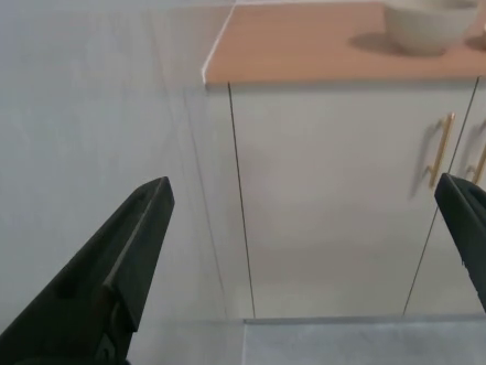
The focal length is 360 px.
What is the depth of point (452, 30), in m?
0.505
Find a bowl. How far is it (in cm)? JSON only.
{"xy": [427, 23], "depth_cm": 50.5}
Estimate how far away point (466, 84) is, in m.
0.530
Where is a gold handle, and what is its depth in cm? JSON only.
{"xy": [446, 136], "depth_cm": 57.7}
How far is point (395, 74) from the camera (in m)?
0.511
